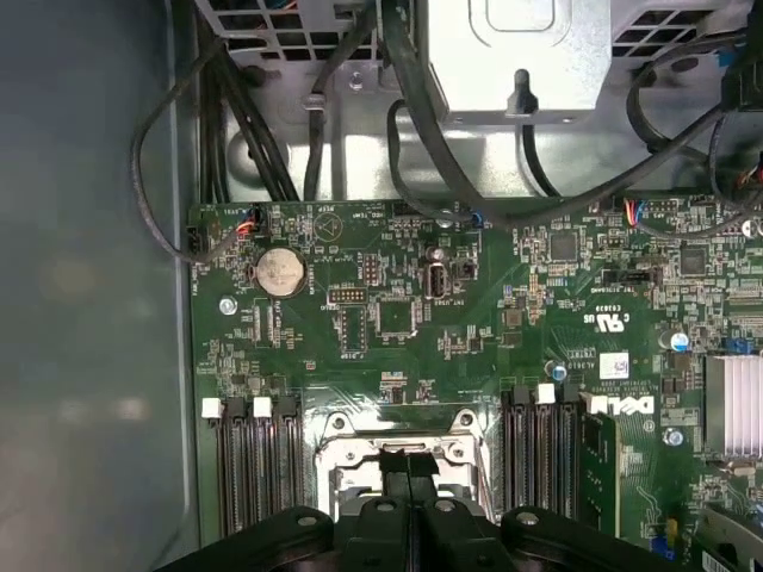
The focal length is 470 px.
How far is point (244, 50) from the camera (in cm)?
19.7
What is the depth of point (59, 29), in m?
0.13
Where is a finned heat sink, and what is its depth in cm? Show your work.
Pixel: (732, 406)
Opposite edges: (733, 355), (733, 457)
Size in the image = 457 − 355 = 102 px
Physical size ≈ 4.4 cm
Distance from the camera = focal length × physical size ÷ size in the image = 470 × 4.4 ÷ 102 = 20.3 cm
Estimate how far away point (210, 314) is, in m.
0.21
